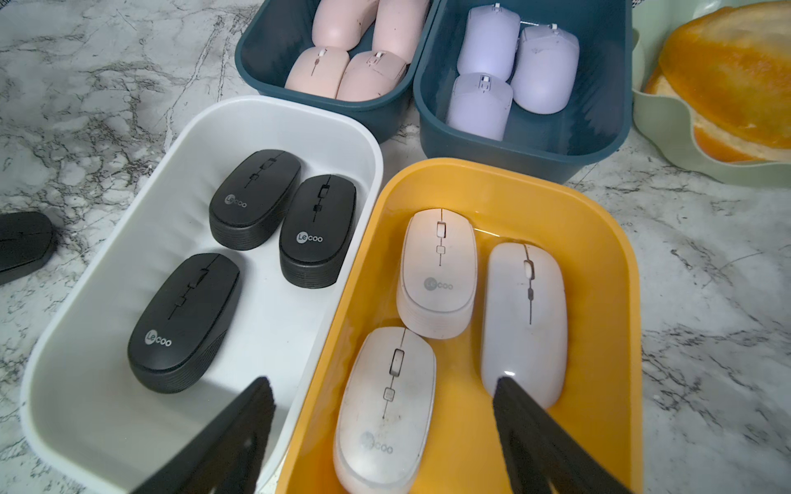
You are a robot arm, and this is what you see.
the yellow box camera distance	21.0 cm
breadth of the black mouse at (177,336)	5.9 cm
